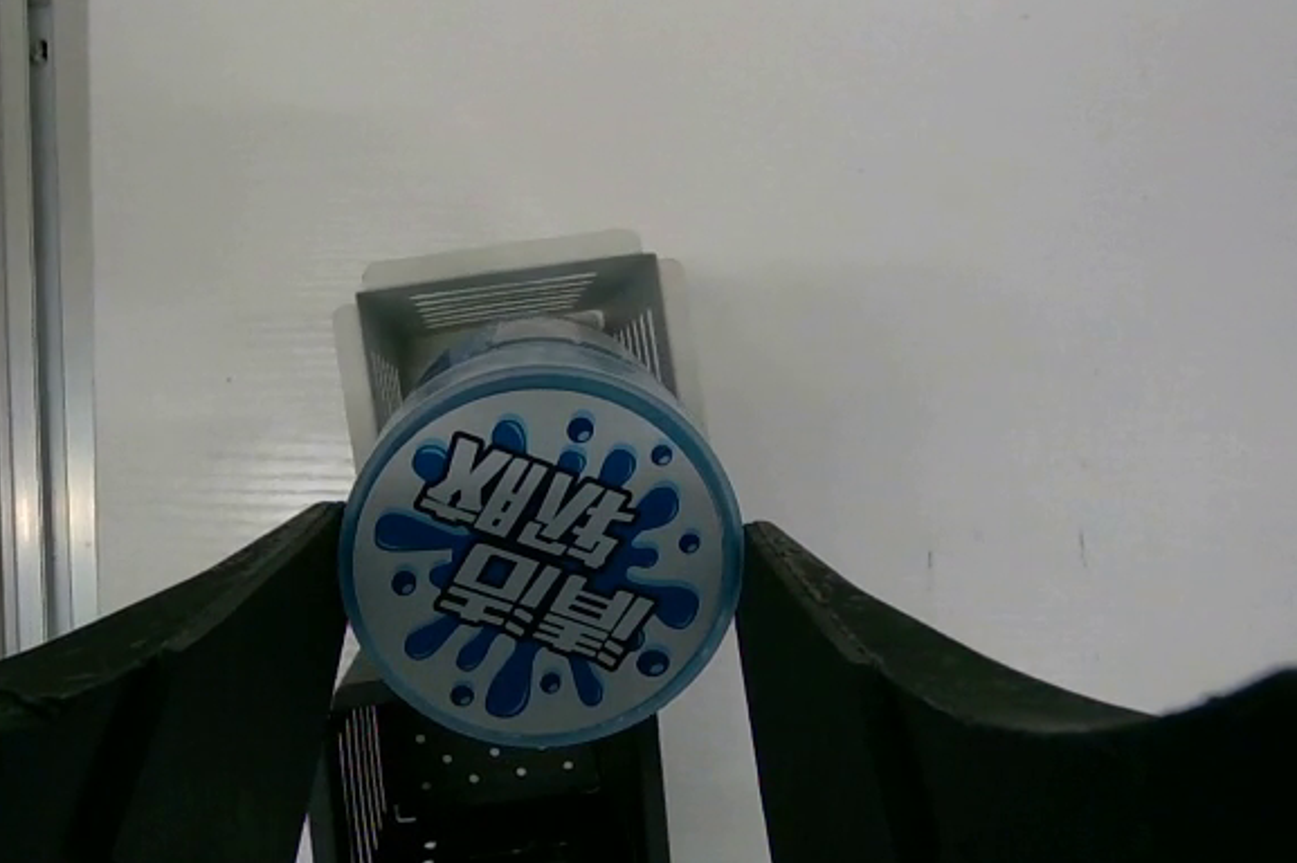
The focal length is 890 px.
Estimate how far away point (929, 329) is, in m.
0.338
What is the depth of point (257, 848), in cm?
10.5
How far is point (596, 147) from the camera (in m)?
0.324
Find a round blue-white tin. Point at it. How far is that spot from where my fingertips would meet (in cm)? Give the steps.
Where the fingertips would meet: pixel (541, 533), depth ≈ 14.9 cm
Round blue-white tin: pixel (540, 551), depth ≈ 13.8 cm
Ahead = object depth − fingertip depth = 13.8 − 14.9 = -1.1 cm
Right of the fingertips ≈ 0.0 cm
Down from the fingertips ≈ 0.2 cm
Straight-line distance = √(ahead² + right² + down²) = √((-1.1)² + 0.0² + 0.2²) = 1.1 cm
